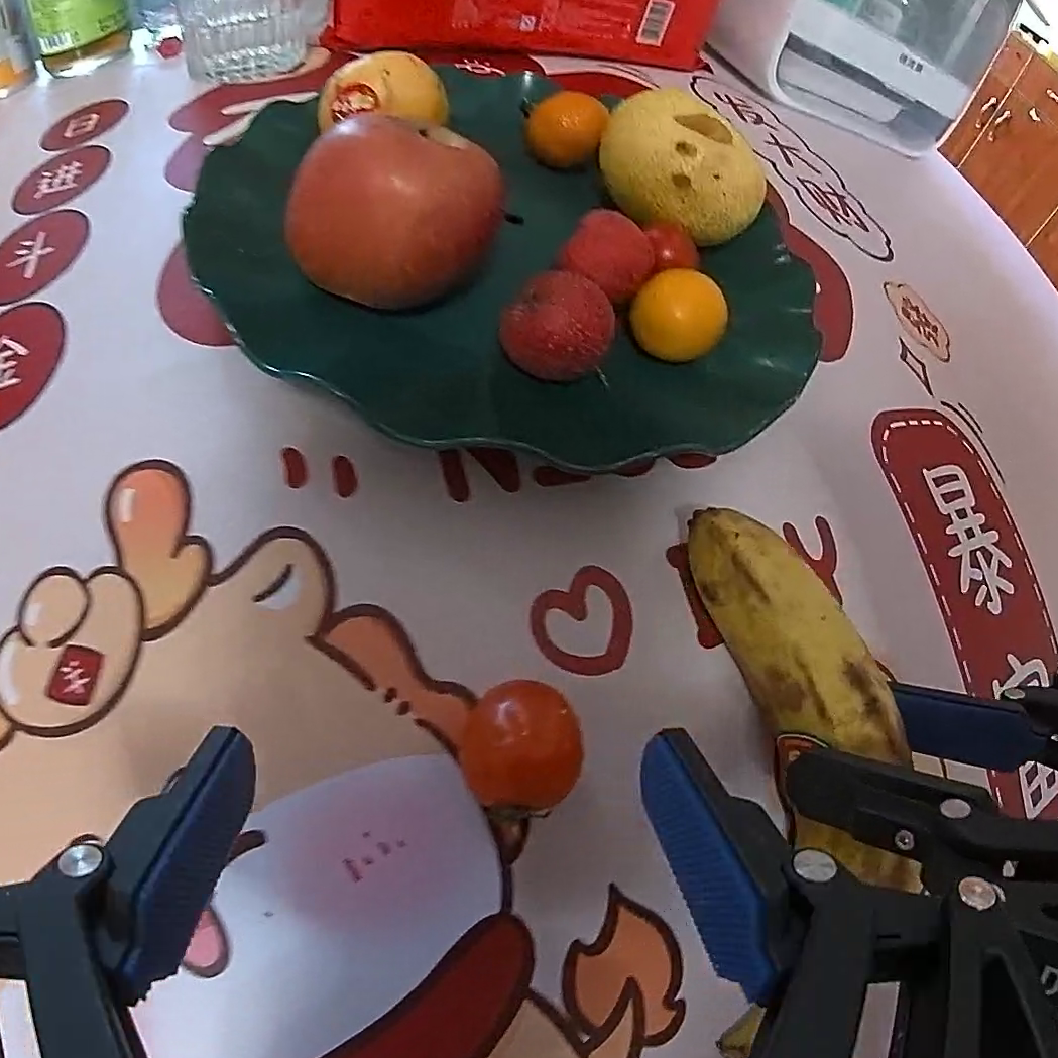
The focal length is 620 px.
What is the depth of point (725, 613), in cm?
15.3
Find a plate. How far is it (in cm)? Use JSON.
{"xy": [445, 417], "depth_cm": 15.8}
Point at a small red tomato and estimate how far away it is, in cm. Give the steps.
Location: (521, 744)
Opposite edges: (520, 680), (520, 811)
Apparent span = 811 - 680 = 131 px
Physical span ≈ 2.9 cm
Depth = focal length × physical span / apparent span = 620 × 2.9 / 131 = 13.7 cm
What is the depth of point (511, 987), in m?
0.13
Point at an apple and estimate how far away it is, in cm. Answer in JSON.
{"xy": [394, 207], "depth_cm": 14.7}
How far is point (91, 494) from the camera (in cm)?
16.2
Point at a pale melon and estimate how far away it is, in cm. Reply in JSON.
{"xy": [681, 165], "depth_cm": 17.4}
